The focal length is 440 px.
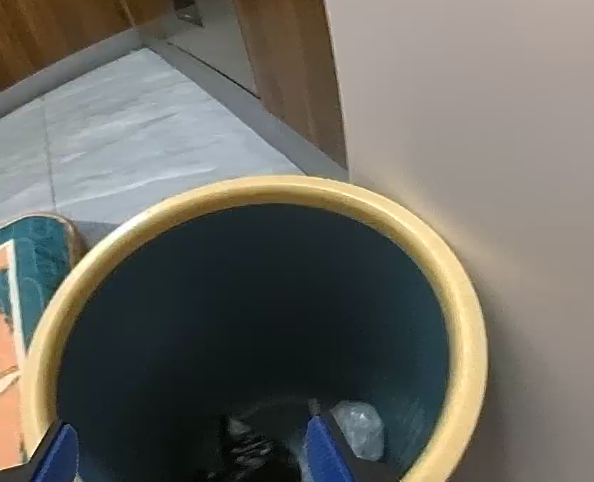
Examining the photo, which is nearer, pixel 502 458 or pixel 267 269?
pixel 502 458

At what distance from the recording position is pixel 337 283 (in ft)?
1.07

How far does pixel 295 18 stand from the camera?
49.7 centimetres

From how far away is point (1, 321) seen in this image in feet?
0.94

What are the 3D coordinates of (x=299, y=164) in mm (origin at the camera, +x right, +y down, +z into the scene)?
(7, -133, 758)

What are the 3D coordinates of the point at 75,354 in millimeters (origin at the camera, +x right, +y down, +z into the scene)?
(-139, 70, 246)

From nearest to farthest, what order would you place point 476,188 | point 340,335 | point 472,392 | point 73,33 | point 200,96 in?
1. point 472,392
2. point 476,188
3. point 340,335
4. point 200,96
5. point 73,33

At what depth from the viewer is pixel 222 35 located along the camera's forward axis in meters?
0.75

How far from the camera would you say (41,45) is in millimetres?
1323

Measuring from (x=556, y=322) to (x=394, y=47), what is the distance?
155 mm

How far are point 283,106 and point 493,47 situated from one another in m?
0.54

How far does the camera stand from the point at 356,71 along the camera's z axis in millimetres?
257

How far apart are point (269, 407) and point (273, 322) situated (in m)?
0.11

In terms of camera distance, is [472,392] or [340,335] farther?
[340,335]

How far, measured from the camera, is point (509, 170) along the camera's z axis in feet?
0.60

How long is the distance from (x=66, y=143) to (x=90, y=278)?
0.95 meters

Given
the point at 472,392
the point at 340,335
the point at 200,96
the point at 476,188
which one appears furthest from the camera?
the point at 200,96

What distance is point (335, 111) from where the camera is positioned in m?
0.53

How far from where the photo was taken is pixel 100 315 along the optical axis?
0.27 m

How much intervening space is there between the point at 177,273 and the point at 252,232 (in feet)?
0.21

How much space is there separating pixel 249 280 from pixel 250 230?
45 millimetres

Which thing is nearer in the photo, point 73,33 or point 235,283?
point 235,283

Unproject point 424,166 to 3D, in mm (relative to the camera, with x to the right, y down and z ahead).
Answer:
(74, -43, 244)
